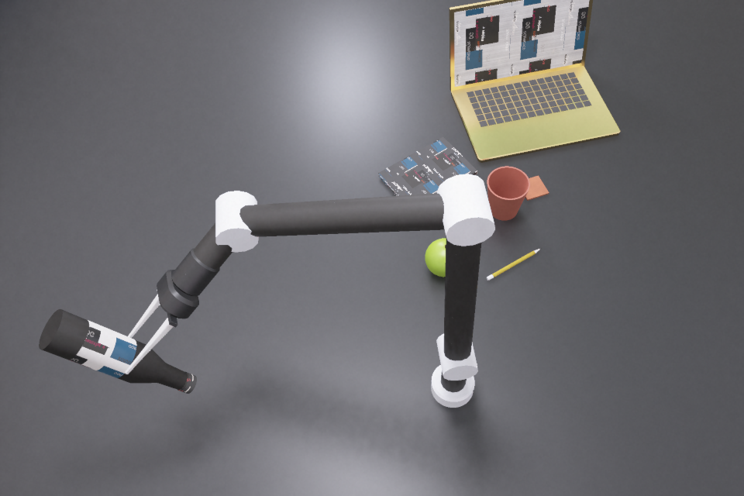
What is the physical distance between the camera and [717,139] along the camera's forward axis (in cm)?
162.2

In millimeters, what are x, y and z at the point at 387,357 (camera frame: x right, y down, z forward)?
(28, 203, 1358)

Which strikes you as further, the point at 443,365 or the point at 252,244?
the point at 443,365

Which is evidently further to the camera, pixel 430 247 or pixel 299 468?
pixel 430 247

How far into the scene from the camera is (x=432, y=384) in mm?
1292

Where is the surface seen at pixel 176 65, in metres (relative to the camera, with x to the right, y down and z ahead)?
(-0.481, -0.449, 1.805)

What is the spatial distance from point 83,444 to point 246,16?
3.731 ft

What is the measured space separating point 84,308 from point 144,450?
12.99 inches

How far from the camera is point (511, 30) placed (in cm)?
164.1

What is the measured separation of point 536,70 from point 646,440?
885 mm

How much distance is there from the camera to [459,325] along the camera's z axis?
41.98 inches

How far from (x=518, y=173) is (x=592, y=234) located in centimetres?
19.7

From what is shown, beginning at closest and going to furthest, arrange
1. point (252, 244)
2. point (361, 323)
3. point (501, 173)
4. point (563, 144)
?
point (252, 244) → point (361, 323) → point (501, 173) → point (563, 144)

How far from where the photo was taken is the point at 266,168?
5.301 feet

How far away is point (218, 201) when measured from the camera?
3.313 ft

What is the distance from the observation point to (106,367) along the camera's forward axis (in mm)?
1039

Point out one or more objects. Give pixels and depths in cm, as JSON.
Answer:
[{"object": "pen", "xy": [512, 264], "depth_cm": 145.2}, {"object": "tile", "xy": [536, 188], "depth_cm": 155.8}]

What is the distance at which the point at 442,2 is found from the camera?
1.90 m
